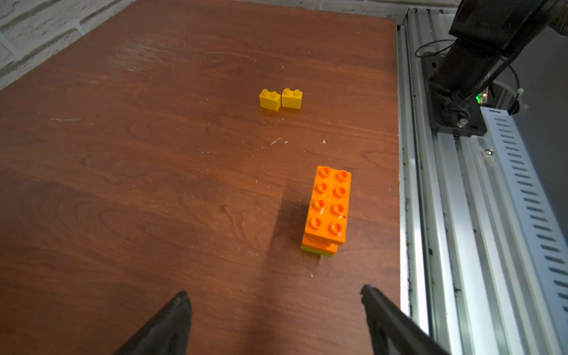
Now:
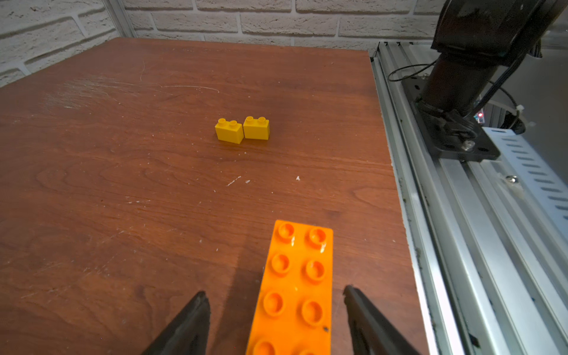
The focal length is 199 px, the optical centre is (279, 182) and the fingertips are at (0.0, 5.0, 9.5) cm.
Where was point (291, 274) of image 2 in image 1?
[327, 193]
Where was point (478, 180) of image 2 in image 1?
[463, 151]
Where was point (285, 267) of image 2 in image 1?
[324, 189]
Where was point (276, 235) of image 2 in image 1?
[319, 173]
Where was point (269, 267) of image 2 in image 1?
[315, 189]
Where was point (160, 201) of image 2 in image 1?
[224, 153]
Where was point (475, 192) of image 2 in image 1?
[458, 160]
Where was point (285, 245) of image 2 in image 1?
[324, 179]
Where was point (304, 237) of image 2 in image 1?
[335, 175]
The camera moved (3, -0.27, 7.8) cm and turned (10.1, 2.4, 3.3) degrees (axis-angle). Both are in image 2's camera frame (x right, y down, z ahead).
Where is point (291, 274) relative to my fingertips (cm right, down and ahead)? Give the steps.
Same point in image 1: (327, 193)
Lens distortion: small, but non-square pixels can throw off triangulation
Depth ~ 9.8 cm
Right of the camera ~ 0.6 cm
Down from the camera ~ 4.2 cm
From the fingertips = (right, down, depth) - fingertips = (0.6, 4.2, 9.8) - (0.0, 5.0, 9.5) = (0.6, -0.8, 0.3) cm
Would closing now pinch that exact spot? maybe
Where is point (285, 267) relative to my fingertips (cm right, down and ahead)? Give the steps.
Same point in image 1: (324, 189)
Lens distortion: small, but non-square pixels can throw off triangulation
Depth ~ 9.9 cm
Right of the camera ~ 0.3 cm
Down from the camera ~ 3.9 cm
From the fingertips = (right, down, depth) - fingertips = (0.3, 3.9, 9.9) - (0.0, 5.0, 9.5) = (0.3, -1.1, 0.4) cm
Would closing now pinch that exact spot? maybe
